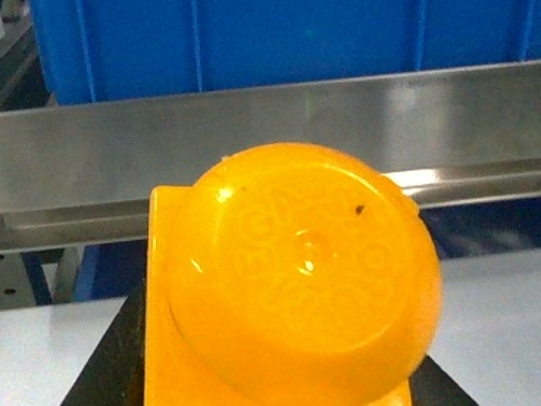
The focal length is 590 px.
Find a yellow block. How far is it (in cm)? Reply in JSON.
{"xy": [294, 297], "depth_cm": 6.2}
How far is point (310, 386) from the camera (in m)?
0.063
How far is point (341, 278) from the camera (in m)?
0.064
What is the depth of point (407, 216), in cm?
6.8
